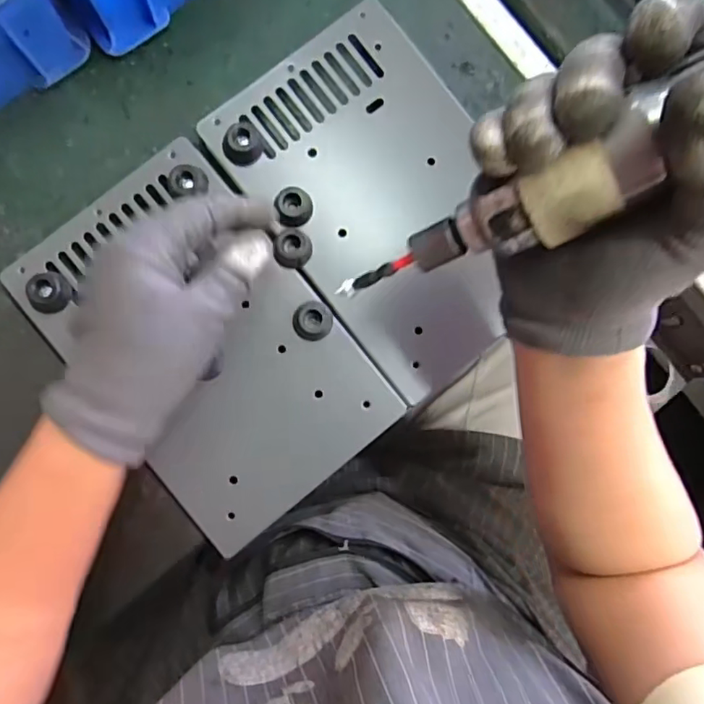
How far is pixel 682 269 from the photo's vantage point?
0.199m

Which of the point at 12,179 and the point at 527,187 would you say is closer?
the point at 527,187

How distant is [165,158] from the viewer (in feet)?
1.182

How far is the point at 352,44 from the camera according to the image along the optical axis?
0.374m

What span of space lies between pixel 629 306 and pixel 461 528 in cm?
31.7

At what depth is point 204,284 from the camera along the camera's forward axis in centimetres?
26.7

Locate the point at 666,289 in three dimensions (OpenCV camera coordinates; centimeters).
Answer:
(11.6, -2.3, 21.1)

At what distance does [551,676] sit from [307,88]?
373 mm

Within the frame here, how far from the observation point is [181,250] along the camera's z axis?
26.7 centimetres

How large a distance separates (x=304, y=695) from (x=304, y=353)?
0.636 ft

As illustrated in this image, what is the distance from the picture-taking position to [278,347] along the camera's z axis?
0.355 m

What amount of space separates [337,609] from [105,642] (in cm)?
24.2

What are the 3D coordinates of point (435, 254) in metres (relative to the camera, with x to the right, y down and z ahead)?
(0.036, -0.042, 0.244)

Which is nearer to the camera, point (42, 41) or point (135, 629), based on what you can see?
point (42, 41)

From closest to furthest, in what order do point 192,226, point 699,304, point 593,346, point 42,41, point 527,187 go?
point 527,187
point 593,346
point 192,226
point 42,41
point 699,304

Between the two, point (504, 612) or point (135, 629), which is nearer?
point (504, 612)

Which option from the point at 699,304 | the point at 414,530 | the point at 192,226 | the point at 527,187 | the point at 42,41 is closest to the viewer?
the point at 527,187

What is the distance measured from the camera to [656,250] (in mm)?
198

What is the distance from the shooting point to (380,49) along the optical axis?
0.375 metres

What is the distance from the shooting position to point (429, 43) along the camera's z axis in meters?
0.395

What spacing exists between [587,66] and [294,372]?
0.228 m

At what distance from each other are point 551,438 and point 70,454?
235 millimetres

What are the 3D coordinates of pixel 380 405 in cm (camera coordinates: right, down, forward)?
(1.8, 3.4, 35.7)
